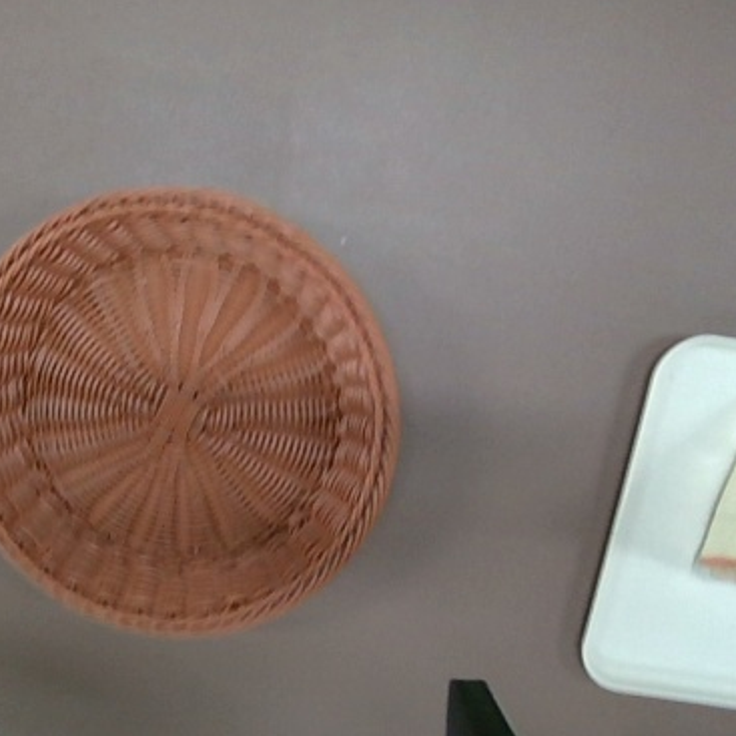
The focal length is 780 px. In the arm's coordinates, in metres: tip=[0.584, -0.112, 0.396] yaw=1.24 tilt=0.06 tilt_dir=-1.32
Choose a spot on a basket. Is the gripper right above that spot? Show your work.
Basket: at (177, 422)
Where the gripper would land: (288, 408)
Gap right in the picture: about -0.078 m
Gap up in the picture: about -0.010 m
Picture right, in the arm's axes = (cos(yaw), sin(yaw)) = (cos(1.24), sin(1.24)) = (0.325, 0.946)
Picture up, in the arm's axes = (-sin(yaw), cos(yaw)) = (-0.946, 0.325)
Move = gap right * picture right + gap up * picture up = -0.078 * (0.325, 0.946) + (-0.010) * (-0.946, 0.325) = (-0.016, -0.077) m
Target = tip + move = (0.584, -0.112) + (-0.016, -0.077) = (0.568, -0.189) m
Length of the move = sqrt((-0.016)^2 + (-0.077)^2) = 0.079 m
Lined up (within 0.02 m)? 0.079 >= 0.02, so no
